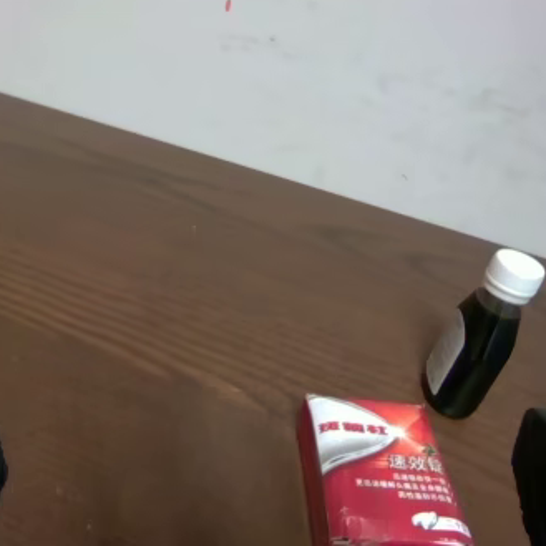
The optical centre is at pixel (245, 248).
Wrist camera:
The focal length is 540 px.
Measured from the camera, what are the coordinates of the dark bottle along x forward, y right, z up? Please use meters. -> (0.332, 0.137, -0.066)
